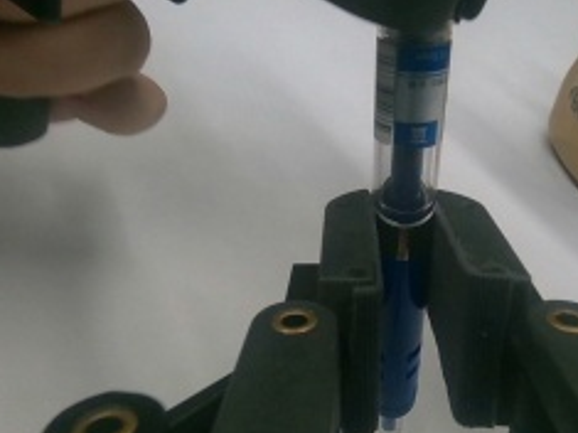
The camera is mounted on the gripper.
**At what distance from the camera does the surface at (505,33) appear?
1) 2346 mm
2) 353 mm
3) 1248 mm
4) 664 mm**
2

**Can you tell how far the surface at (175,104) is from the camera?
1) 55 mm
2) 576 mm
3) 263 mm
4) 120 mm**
3

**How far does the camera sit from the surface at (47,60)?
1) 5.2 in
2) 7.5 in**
1

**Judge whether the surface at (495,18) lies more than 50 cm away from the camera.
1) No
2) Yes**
1

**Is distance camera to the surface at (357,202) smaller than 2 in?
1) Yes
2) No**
2

